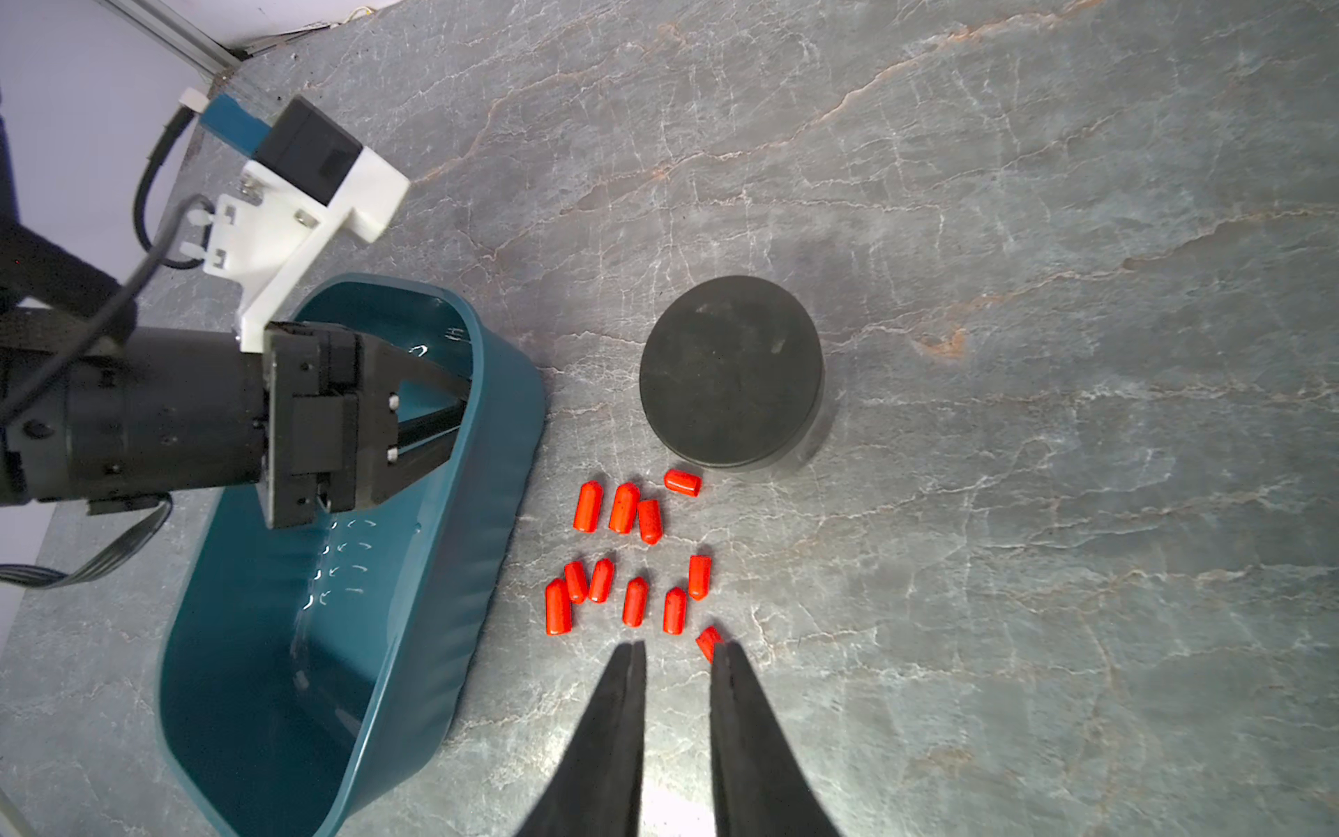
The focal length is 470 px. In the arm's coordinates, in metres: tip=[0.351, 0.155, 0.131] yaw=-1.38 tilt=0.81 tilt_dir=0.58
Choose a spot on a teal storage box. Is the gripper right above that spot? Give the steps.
Teal storage box: at (493, 493)
Going straight down, the gripper lands at: (777, 608)
Offset right in the image ≈ -0.128 m
Offset up in the image ≈ 0.046 m
Image right, in the arm's axes = (cos(yaw), sin(yaw)) = (cos(-1.38), sin(-1.38)) = (0.190, -0.982)
Image up, in the arm's axes = (-sin(yaw), cos(yaw)) = (0.982, 0.190)
Move = offset right * image right + offset up * image up = -0.128 * (0.190, -0.982) + 0.046 * (0.982, 0.190) = (0.021, 0.134) m
Goal = tip + move = (0.351, 0.155) + (0.021, 0.134) = (0.372, 0.289) m
Length of the move = sqrt(0.021^2 + 0.134^2) = 0.136 m
Lined up (within 0.02 m)? 0.136 >= 0.02, so no
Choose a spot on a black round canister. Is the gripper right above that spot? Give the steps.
Black round canister: at (729, 369)
Going straight down, the gripper lands at: (777, 608)
Offset right in the image ≈ -0.002 m
Offset up in the image ≈ 0.081 m
Image right, in the arm's axes = (cos(yaw), sin(yaw)) = (cos(-1.38), sin(-1.38)) = (0.190, -0.982)
Image up, in the arm's axes = (-sin(yaw), cos(yaw)) = (0.982, 0.190)
Move = offset right * image right + offset up * image up = -0.002 * (0.190, -0.982) + 0.081 * (0.982, 0.190) = (0.079, 0.017) m
Goal = tip + move = (0.351, 0.155) + (0.079, 0.017) = (0.430, 0.172) m
Length of the move = sqrt(0.079^2 + 0.017^2) = 0.081 m
Lined up (within 0.02 m)? 0.081 >= 0.02, so no
